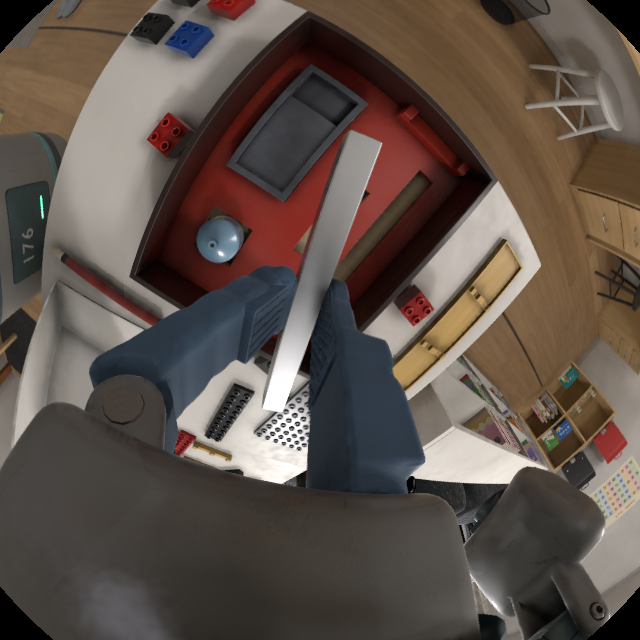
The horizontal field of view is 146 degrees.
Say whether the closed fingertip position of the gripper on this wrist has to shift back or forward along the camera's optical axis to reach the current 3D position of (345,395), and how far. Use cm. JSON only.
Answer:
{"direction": "back", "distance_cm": 8.3}

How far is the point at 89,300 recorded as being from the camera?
0.233 meters

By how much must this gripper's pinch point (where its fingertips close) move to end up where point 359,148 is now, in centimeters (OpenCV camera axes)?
(1.7, -6.4, -5.4)

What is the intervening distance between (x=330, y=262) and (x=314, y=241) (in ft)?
0.043

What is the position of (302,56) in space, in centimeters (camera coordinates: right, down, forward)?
(-1.4, -21.8, 12.5)

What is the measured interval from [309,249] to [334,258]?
13 millimetres

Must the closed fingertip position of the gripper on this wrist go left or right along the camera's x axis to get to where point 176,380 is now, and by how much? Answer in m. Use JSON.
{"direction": "left", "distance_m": 0.039}

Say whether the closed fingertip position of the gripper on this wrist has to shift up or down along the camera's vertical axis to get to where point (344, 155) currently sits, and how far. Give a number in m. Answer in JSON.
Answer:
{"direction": "up", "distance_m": 0.060}

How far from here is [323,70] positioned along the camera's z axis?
13.4 centimetres

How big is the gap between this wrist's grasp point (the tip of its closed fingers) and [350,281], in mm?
102

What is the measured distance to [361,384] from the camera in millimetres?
65

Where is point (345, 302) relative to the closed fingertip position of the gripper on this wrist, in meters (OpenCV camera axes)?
(0.012, 0.003, -0.031)

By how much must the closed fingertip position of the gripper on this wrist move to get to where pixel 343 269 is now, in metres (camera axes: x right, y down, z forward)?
(0.023, -0.038, 0.095)

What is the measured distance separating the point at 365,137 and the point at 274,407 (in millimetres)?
174

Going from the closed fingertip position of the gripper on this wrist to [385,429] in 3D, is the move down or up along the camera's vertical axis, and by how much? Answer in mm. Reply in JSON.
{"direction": "down", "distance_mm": 36}

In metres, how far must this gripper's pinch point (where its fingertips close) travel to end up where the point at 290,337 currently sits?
0.026

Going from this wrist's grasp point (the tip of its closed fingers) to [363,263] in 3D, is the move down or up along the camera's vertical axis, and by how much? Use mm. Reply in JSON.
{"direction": "up", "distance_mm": 43}

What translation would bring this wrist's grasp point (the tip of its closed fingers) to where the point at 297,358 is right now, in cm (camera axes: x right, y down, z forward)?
(-1.3, 3.4, 0.4)

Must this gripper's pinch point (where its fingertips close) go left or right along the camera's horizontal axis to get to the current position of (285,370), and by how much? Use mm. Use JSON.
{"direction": "left", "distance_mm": 21}

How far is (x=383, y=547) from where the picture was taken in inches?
0.97
